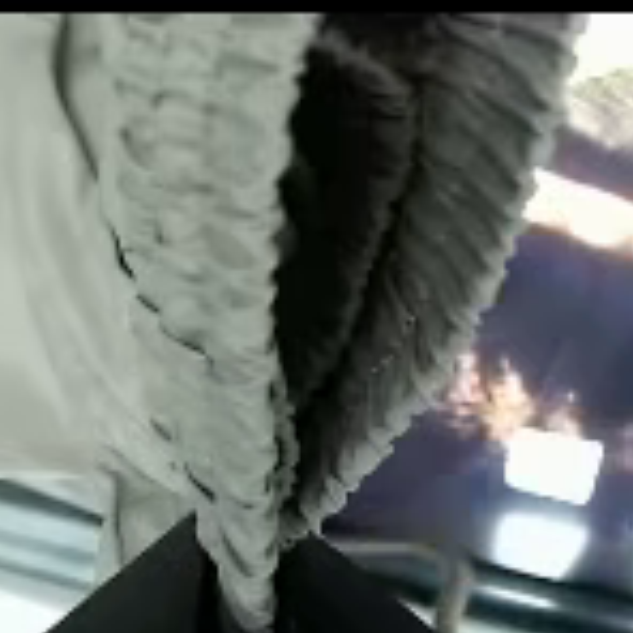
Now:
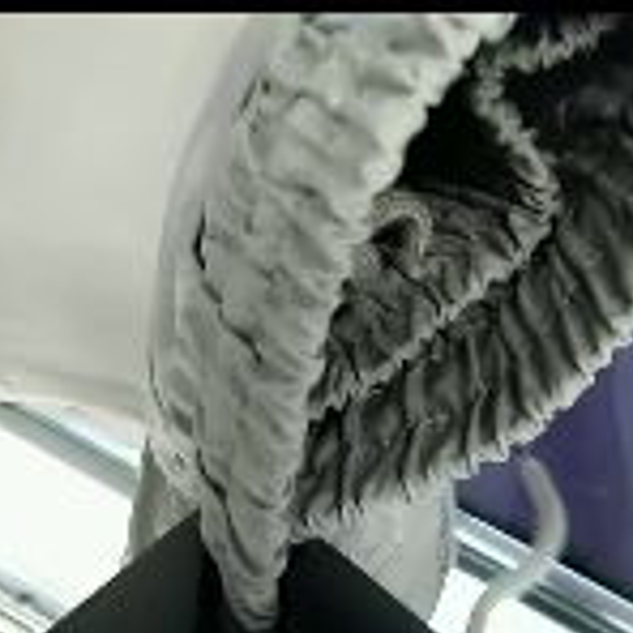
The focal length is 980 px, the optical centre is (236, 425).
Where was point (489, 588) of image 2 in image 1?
hidden
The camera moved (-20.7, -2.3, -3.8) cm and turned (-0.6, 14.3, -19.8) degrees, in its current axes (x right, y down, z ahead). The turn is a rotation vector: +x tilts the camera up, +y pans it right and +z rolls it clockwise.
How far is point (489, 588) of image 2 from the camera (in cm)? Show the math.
In image 1: hidden, so can't triangulate
Depth by eye ≈ 43.3 cm
